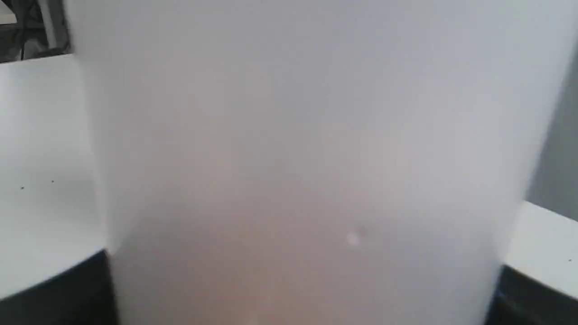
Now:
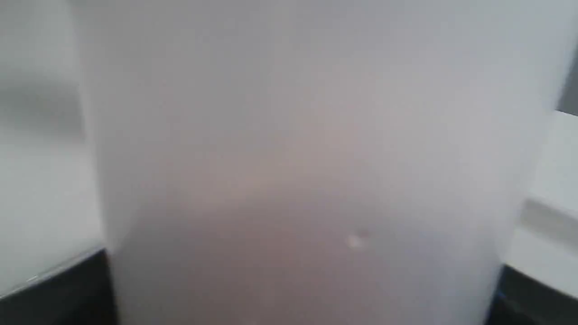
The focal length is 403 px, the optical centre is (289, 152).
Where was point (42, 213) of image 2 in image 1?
out of view
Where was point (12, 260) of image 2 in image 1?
out of view
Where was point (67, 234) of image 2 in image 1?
out of view
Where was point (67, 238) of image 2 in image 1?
out of view
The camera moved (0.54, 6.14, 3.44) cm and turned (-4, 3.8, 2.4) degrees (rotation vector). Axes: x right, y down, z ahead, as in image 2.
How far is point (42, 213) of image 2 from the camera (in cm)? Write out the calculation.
Same point in image 1: out of view, so can't triangulate
Depth by eye ≈ 19.2 cm
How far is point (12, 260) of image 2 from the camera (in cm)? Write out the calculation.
Same point in image 1: out of view, so can't triangulate
Depth by eye ≈ 16.6 cm
